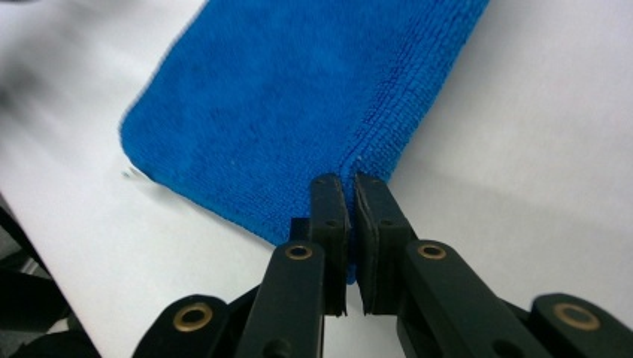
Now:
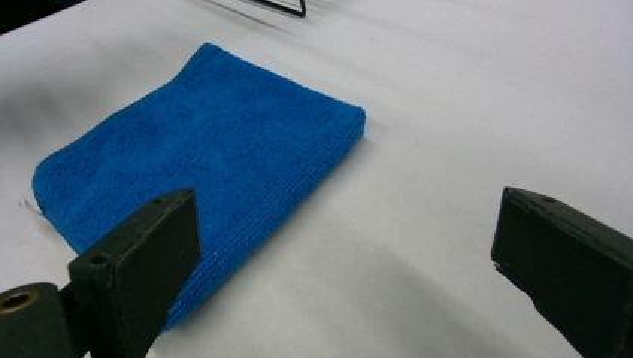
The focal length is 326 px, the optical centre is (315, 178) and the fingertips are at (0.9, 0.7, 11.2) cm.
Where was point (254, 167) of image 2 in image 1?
[380, 45]
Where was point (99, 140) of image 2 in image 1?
[171, 80]
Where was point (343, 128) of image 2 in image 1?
out of view
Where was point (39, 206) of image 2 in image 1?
[143, 171]
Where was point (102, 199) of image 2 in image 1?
[210, 145]
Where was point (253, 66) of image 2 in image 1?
out of view
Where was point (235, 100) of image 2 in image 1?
out of view
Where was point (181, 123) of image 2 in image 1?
[258, 29]
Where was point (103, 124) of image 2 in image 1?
[168, 60]
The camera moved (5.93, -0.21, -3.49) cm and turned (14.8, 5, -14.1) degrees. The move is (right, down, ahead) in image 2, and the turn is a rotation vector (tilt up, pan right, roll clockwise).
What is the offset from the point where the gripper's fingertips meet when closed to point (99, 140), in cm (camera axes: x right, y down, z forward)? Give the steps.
In image 1: (171, 80)
Lens distortion: small
Corrected for the turn = (171, 80) rotated by (-14.8, -5, 14.1) degrees = (163, 130)
Parallax in x = 163 − 99 = 64 px
Pixels from centre = 163 − 315 = -152 px
Depth = (focal length × move right − pixels from centre × move ahead) / parallax = (326 × 5.93 − (-152) × (-3.49)) / 64 = (1933.18 − 530.48) / 64 = 1402.7 / 64 = 21.9 cm
Right of the camera ≈ -14.7 cm
Down from the camera ≈ -2.6 cm
Offset = (right, down, depth) − fingertips = (-14.7, -2.6, 21.9) − (0.9, 0.7, 11.2) = (-15.6, -3.3, 10.7) cm
Between the fingers? no
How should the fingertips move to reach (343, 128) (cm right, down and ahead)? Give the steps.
In image 1: out of view, so can't triangulate
Estimated depth ≈ 17.7 cm
Right of the camera = (x − centre x) × depth / focal length = (343 − 315) × 17.7 / 326 = 1.5 cm
Down from the camera = (y − centre y) × depth / focal length = (128 − 178) × 17.7 / 326 = -2.7 cm
Offset = (right, down, depth) − fingertips = (1.5, -2.7, 17.7) − (0.9, 0.7, 11.2) = (0.6, -3.4, 6.5) cm
Between the fingers? no
